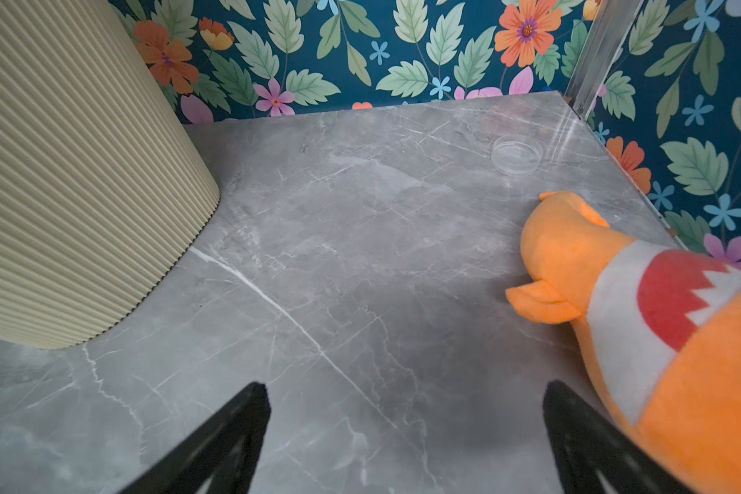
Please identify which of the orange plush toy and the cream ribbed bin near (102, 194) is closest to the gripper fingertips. the orange plush toy
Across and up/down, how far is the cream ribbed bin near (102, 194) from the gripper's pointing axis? left by 8.3 inches, up by 1.0 inches
